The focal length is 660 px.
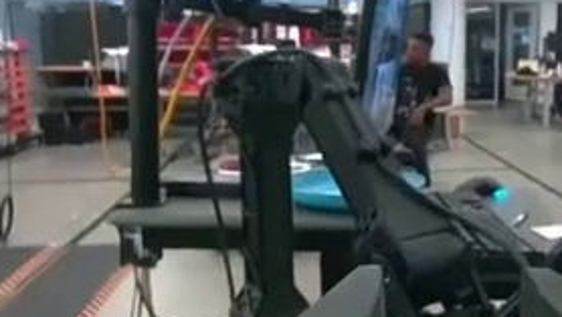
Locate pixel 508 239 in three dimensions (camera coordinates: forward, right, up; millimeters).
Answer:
(491, 178, -63)

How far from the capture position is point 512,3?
16.549 ft

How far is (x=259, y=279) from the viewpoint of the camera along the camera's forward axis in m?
0.647

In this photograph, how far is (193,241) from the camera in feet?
3.539

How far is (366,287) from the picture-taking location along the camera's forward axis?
9.6 cm

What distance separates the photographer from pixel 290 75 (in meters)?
0.581

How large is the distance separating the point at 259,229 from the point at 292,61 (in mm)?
166

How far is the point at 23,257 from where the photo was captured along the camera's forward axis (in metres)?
3.817

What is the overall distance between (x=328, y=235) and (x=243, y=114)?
359mm

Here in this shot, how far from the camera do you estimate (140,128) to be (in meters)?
1.114

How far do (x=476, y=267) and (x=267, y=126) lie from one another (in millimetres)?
240

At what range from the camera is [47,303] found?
315.4 cm

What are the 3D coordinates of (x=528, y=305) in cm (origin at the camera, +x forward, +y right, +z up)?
(9.6, 3.8, -2.3)

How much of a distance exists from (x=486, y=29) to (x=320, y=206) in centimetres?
454.6

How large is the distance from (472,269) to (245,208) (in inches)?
10.19

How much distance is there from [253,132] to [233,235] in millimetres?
429

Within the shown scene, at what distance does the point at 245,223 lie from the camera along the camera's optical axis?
25.88 inches

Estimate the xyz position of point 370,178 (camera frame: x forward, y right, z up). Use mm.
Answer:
(501, 70, -16)
